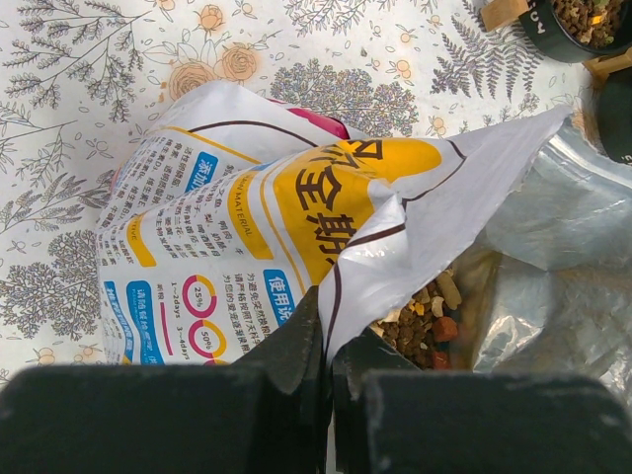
Distance of the spot at 353,194 from the lens (millimetres)? Just the number.
Answer:
132
Checking: how far is the spot at 396,135 from my camera right now (millimetres)? Just the number.
Answer:
379
What depth would a depth sensor at the camera report for the spot at 443,129 (millimetres)? Just the number.
Answer:
387
Less than 570 mm between the lens and the spot at 272,45?
Answer:
yes
Any idea how far the spot at 443,129 is from the spot at 272,45 (millimetres)? Just the number.
Answer:
169
The spot at 448,382 — depth (millimetres)? Just the number.
Answer:
33
How far away does the spot at 181,158 sit from the point where this was shot (millimetres)? Just the number.
Answer:
203
